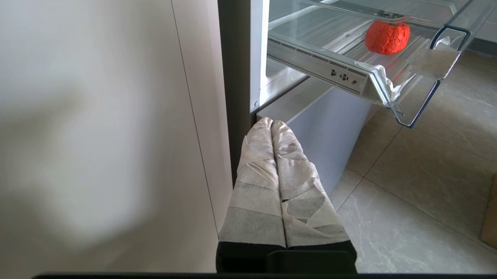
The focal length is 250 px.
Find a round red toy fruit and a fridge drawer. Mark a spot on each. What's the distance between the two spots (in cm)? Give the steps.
Round red toy fruit: at (387, 36), depth ≈ 45.2 cm
Fridge drawer: at (316, 31), depth ≈ 54.6 cm
Offset in the image plane ≈ 11.3 cm
Depth offset = 54.6 - 45.2 = 9.4 cm
Total distance = sqrt(offset in the image plane^2 + depth offset^2) = sqrt(11.3^2 + 9.4^2) = 14.7 cm
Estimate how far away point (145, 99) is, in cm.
29.0
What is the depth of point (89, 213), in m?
0.30
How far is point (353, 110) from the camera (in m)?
0.75
